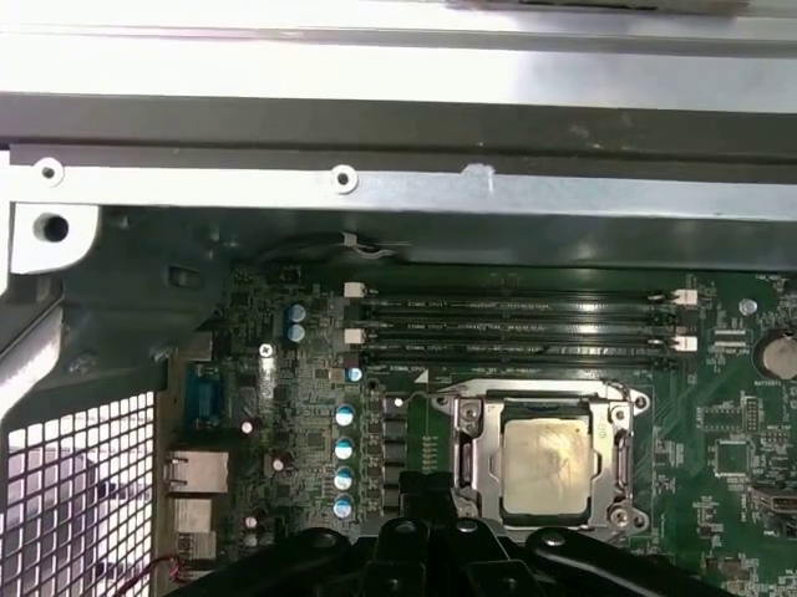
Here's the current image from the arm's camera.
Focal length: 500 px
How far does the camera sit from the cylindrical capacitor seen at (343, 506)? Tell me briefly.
It's 22.1 centimetres away.

